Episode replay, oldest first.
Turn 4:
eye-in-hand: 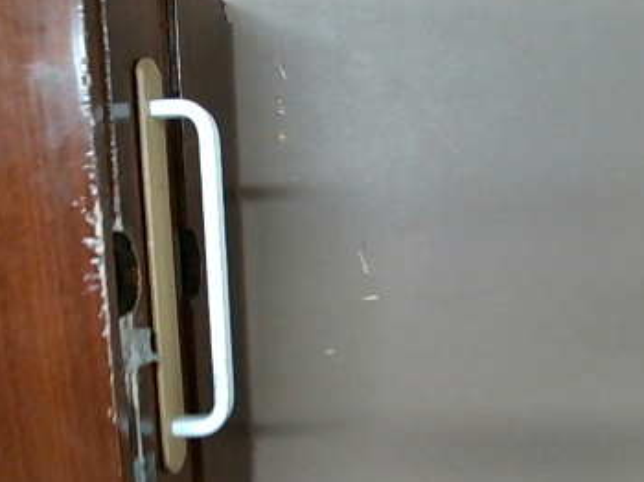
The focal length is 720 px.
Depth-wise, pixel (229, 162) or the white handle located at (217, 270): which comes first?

The white handle located at (217, 270).

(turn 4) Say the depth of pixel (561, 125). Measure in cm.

Around 47 cm.

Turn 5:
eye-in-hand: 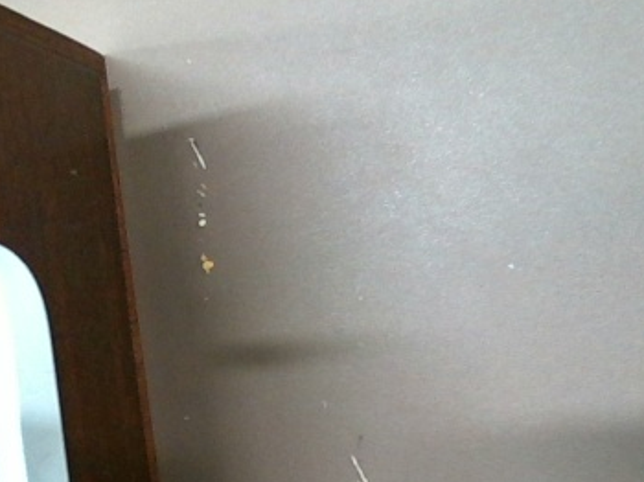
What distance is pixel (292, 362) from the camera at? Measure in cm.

Around 27 cm.

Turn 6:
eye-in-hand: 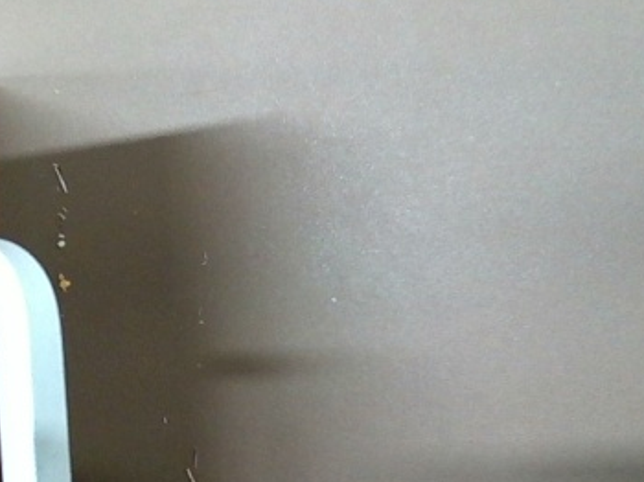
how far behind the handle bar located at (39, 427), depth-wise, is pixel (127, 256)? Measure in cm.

Around 16 cm.

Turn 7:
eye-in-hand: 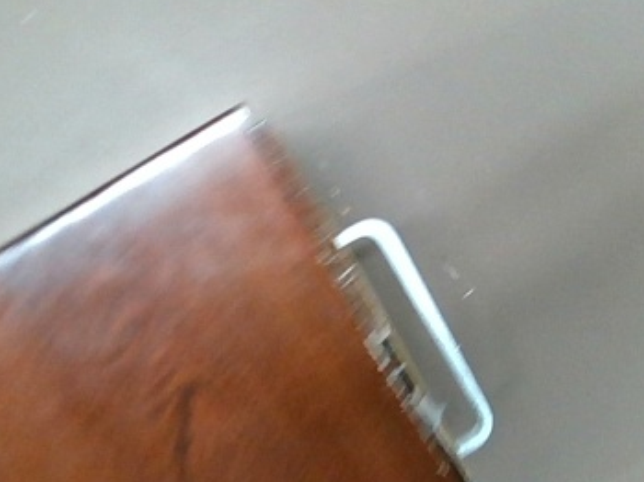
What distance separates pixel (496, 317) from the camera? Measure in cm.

Around 61 cm.

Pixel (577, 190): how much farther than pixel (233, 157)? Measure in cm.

Around 23 cm.

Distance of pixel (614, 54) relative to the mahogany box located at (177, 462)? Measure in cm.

Around 47 cm.

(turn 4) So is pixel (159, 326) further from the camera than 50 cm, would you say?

Nope.

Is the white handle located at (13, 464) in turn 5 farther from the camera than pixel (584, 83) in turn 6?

Nope.

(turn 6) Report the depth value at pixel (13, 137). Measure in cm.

Around 31 cm.

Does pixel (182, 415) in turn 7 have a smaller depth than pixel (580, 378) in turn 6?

Nope.

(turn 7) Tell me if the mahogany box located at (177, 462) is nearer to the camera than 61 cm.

Yep.

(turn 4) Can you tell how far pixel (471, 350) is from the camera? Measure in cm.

Around 48 cm.

